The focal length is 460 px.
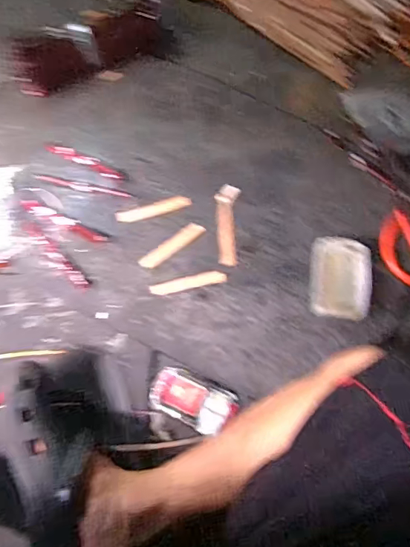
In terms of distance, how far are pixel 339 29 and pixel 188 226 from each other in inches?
18.15

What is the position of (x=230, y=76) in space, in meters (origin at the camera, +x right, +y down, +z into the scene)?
(0.044, -0.338, 0.769)

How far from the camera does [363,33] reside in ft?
2.560

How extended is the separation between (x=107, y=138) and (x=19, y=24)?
0.341 m

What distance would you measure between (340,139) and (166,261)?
13.26 inches

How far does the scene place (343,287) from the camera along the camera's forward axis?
2.013 feet

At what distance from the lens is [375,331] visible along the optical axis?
647 mm

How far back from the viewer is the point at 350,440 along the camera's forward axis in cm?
50.7

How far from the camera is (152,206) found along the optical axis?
70.4 cm

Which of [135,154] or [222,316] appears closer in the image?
[222,316]

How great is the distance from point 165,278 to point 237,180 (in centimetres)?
19.1

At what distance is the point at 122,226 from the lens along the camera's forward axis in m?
0.695

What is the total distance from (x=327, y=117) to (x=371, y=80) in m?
0.119

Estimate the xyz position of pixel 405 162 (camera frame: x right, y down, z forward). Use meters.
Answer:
(0.318, -0.176, 0.699)

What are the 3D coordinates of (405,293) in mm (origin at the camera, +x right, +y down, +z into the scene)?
(289, 29, 649)

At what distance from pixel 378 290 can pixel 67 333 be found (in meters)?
0.444

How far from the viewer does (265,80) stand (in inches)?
29.94

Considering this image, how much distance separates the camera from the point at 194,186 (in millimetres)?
713

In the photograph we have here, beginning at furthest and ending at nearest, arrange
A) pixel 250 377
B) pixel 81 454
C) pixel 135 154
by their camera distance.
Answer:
pixel 135 154 → pixel 250 377 → pixel 81 454

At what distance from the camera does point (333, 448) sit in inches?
19.86

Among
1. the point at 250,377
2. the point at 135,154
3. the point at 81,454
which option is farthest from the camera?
the point at 135,154

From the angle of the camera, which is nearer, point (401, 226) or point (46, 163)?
point (401, 226)
